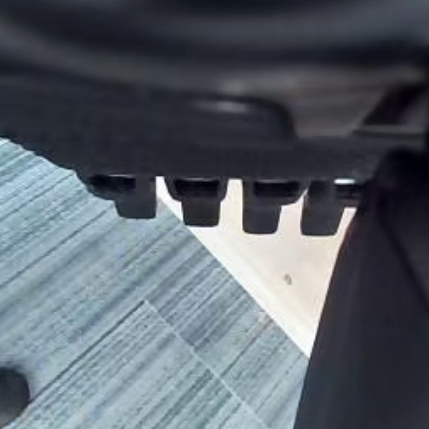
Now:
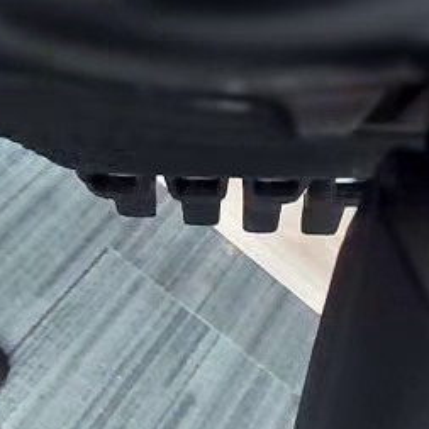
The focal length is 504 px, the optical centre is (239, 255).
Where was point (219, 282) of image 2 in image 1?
[247, 348]
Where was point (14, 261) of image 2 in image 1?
[53, 304]
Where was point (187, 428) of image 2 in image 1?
out of view
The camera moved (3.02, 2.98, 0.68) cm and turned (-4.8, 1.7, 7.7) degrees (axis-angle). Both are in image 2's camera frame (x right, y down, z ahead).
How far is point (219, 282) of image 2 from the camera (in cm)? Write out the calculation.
Match in image 1: (247, 348)
Lens distortion: small
Without the rotation = (247, 348) rotated by (4.8, -1.7, -7.7) degrees = (242, 304)
Parallax in x = 242 − 219 = 23 px
Pixels from centre = 242 − 239 = 3 px
Depth = (focal length × move right − pixels from centre × move ahead) / parallax = (504 × 3.02 − 3 × 0.68) / 23 = (1522.08 − 2.04) / 23 = 1520.04 / 23 = 66.1 cm
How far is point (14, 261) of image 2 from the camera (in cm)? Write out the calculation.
Match in image 1: (53, 304)
Lens distortion: small
Without the rotation = (53, 304) rotated by (4.8, -1.7, -7.7) degrees = (43, 288)
Parallax in x = 43 − 14 = 29 px
Pixels from centre = 43 − 239 = -196 px
Depth = (focal length × move right − pixels from centre × move ahead) / parallax = (504 × 3.02 − (-196) × 0.68) / 29 = (1522.08 − (-133.28)) / 29 = 1655.36 / 29 = 57.1 cm
